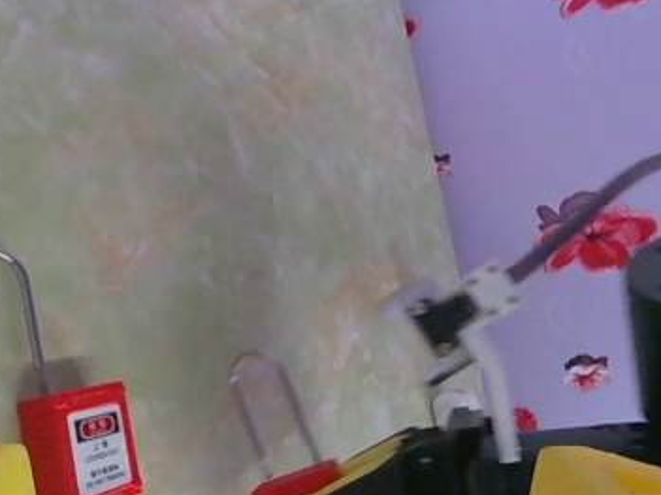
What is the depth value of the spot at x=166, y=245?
37.1 cm

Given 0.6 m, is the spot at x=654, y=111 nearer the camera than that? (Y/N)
N

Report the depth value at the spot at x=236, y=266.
42.3 cm

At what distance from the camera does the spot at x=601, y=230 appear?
78.3 cm

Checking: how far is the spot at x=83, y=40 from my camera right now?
34.6 cm

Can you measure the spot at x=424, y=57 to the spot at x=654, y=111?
25.9 cm

